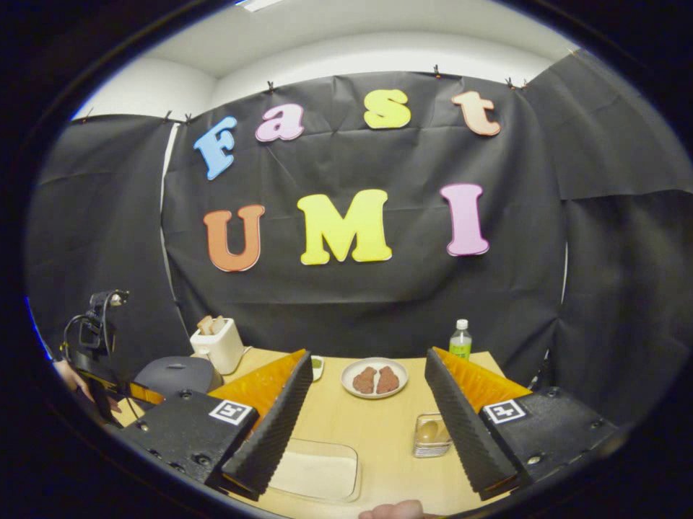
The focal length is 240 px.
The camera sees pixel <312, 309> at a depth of eight hundred ninety millimetres.
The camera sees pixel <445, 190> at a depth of seven hundred seventy-eight millimetres.
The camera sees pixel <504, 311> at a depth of seven hundred thirty-nine millimetres.
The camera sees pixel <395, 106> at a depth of seven hundred eighty-seven millimetres.
